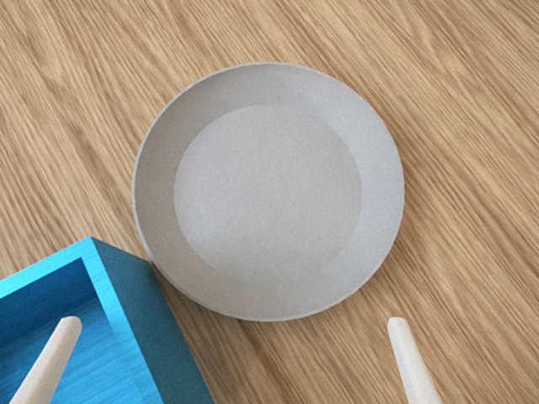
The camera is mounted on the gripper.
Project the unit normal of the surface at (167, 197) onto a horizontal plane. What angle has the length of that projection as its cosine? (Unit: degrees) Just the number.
53
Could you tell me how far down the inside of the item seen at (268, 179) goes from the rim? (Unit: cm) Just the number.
1.7
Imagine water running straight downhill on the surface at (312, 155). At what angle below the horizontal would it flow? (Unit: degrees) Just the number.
0
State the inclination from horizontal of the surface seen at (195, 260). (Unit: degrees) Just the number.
37
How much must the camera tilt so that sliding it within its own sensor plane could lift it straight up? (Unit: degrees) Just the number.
74
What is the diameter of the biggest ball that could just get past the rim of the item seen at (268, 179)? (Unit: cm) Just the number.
14.2
